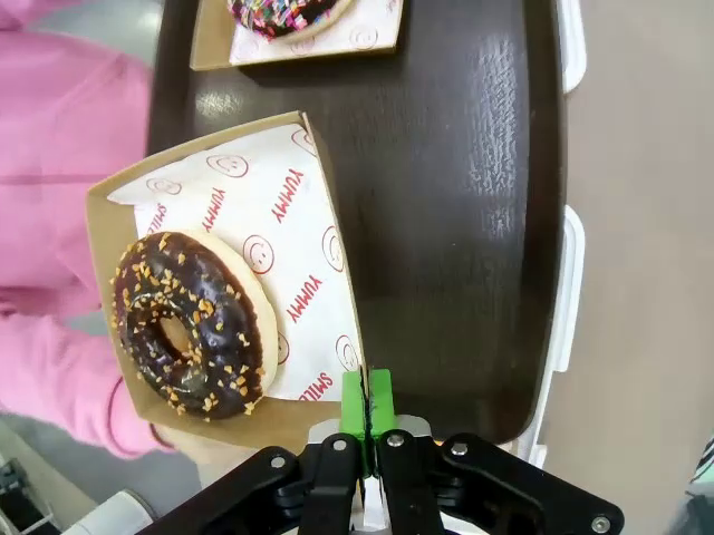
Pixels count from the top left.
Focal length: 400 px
Question: What distance separates the spot at pixel (111, 511) from the camera? [inches] Tell me briefly.
Answer: Roughly 74.8 inches from the viewpoint.

Question: Please identify which of the spot at pixel (176, 74) and the spot at pixel (594, 344) is nearest the camera. Tell me briefly.
Answer: The spot at pixel (176, 74) is in front.

Question: Going by depth from the camera, is the spot at pixel (319, 293) the nearer one relative to the spot at pixel (642, 250)?
Answer: Yes

Question: Measured from the camera, is the spot at pixel (604, 317) farther than the spot at pixel (42, 447)?
Answer: No

Question: Not the pixel distance, the real one: how far is the spot at pixel (42, 447) from the spot at pixel (111, 511)? [inches] Tell me briefly.
Answer: Estimated: 60.8 inches.

Question: What is the direct line distance between the spot at pixel (604, 317) and the spot at pixel (642, 250)? [inches] Tell me briefly.
Answer: ~3.3 inches

